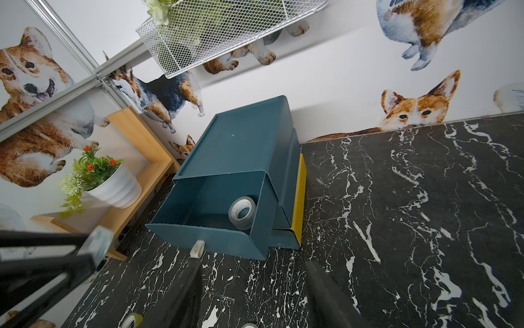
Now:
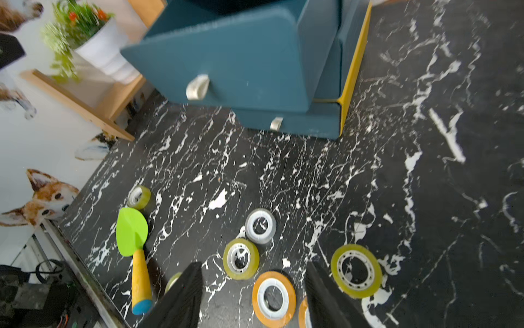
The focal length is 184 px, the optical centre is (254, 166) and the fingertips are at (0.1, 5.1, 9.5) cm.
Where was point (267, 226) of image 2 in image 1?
out of view
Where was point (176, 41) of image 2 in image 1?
[184, 228]
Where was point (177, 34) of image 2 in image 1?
[185, 226]
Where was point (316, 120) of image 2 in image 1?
[280, 238]
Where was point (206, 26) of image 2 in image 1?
[205, 229]
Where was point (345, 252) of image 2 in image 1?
out of view
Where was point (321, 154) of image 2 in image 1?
[289, 263]
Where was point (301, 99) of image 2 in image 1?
[260, 257]
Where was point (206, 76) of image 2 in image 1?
[203, 241]
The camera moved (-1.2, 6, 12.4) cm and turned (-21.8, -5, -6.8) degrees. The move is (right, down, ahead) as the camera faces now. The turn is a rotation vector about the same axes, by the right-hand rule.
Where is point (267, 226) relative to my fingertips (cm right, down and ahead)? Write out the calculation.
Match in image 1: out of view, so can't triangulate
Depth ≈ 27.2 cm
Right of the camera ≈ 2.0 cm
Down from the camera ≈ 8.3 cm
From the fingertips = (right, down, depth) − fingertips = (2.0, 8.3, 27.2) − (0.1, 5.1, 9.5) = (1.9, 3.2, 17.7) cm
Between the fingers? no
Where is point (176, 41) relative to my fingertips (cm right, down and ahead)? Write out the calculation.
Match in image 1: (184, 228)
Lens distortion: small, but non-square pixels can throw off triangulation
Depth ≈ 13.7 cm
Right of the camera ≈ -5.8 cm
Down from the camera ≈ -8.7 cm
From the fingertips = (right, down, depth) − fingertips = (-5.8, -8.7, 13.7) − (0.1, 5.1, 9.5) = (-5.9, -13.8, 4.2) cm
Between the fingers? no
